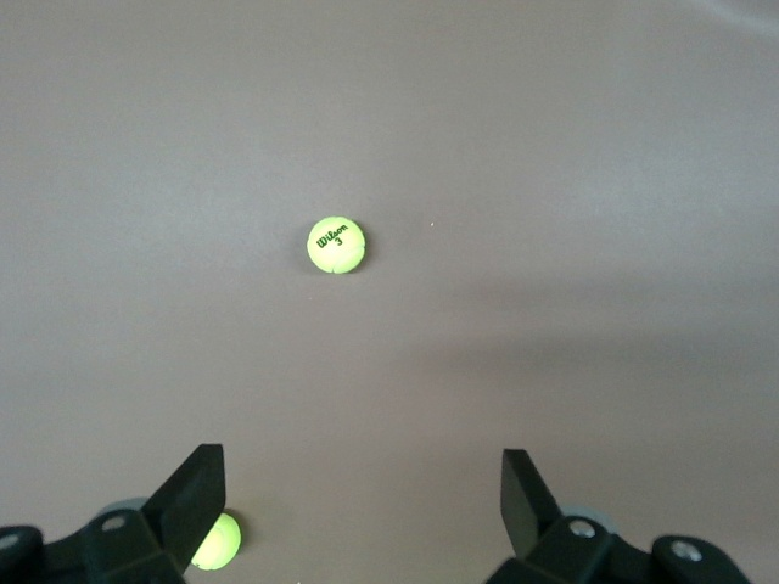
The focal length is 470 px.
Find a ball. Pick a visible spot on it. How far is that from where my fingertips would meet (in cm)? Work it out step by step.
Where the fingertips would meet: pixel (363, 475), depth ≈ 16.4 cm
Ball: pixel (336, 240), depth ≈ 54.7 cm
Forward = object depth - fingertip depth = 54.7 - 16.4 = 38.3 cm
Right of the fingertips ≈ -5.5 cm
Down from the fingertips ≈ -12.8 cm
Total distance = √(forward² + right² + down²) = √(38.3² + (-5.5)² + (-12.8)²) = 40.8 cm
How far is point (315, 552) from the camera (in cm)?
65.5
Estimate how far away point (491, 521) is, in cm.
65.2
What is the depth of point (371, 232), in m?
0.61
